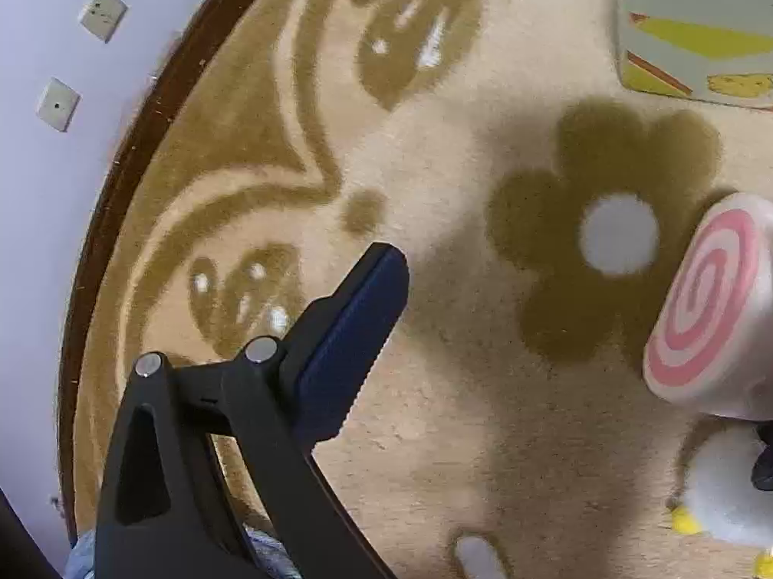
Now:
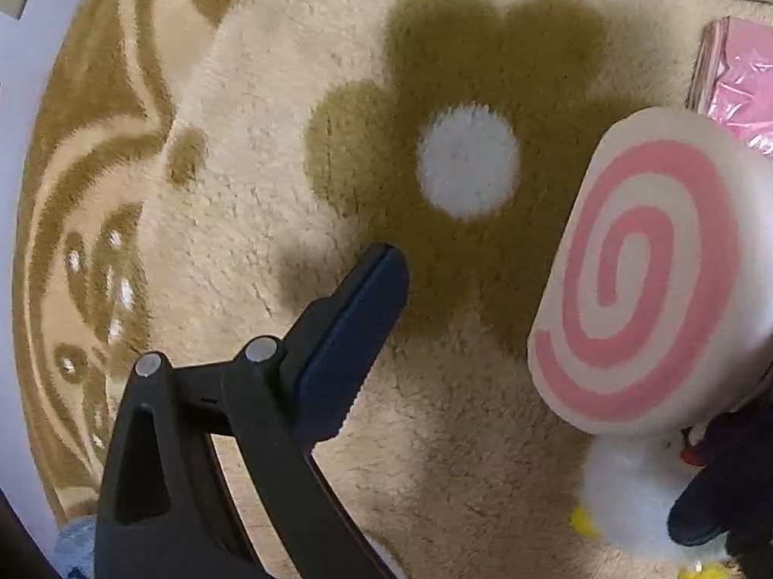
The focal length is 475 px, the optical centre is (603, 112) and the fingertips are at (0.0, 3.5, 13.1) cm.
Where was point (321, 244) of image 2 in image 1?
[499, 290]
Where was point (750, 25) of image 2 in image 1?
out of view
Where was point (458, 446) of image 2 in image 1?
[588, 450]
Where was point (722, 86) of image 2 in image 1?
out of view
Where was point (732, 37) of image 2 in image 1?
out of view
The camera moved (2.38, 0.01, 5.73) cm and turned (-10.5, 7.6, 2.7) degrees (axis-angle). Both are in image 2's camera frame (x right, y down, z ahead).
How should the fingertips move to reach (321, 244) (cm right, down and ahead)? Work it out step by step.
In image 1: (499, 290)
Lens distortion: too large to triangulate
Depth by eye ~ 12.6 cm
Right of the camera ~ -8.9 cm
Down from the camera ~ 4.2 cm
Offset = (right, down, depth) - fingertips = (-8.9, 4.2, 12.6) - (0.0, 3.5, 13.1) = (-8.9, 0.7, -0.5) cm
Would closing now pinch that exact spot? no
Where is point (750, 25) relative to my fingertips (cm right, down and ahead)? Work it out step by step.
In image 1: out of view, so can't triangulate
Depth by eye ~ 13.9 cm
Right of the camera ~ 4.5 cm
Down from the camera ~ -2.7 cm
Offset = (right, down, depth) - fingertips = (4.5, -2.7, 13.9) - (0.0, 3.5, 13.1) = (4.5, -6.2, 0.8) cm
Would closing now pinch that exact spot? no
